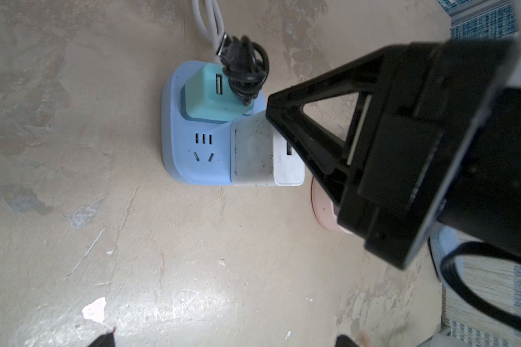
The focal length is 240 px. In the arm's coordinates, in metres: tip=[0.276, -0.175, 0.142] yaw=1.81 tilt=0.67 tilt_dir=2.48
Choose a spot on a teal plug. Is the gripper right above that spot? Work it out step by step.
Teal plug: at (207, 96)
Spot straight below the gripper: (148, 235)
Gap right in the image ≈ 0.028 m
Gap up in the image ≈ 0.100 m
Image right, in the arm's axes = (cos(yaw), sin(yaw)) = (cos(1.81), sin(1.81)) = (-0.237, 0.972)
Image up, in the arm's axes = (-sin(yaw), cos(yaw)) = (-0.972, -0.237)
Move = gap right × image right + gap up × image up = 0.028 × (-0.237, 0.972) + 0.100 × (-0.972, -0.237) = (-0.104, 0.004) m
New position = tip + move = (0.276, -0.175) + (-0.104, 0.004) = (0.172, -0.171) m
Distance to move = √((-0.104)² + 0.004²) = 0.104 m
Lined up (within 0.02 m)? 0.104 ≥ 0.02, so no
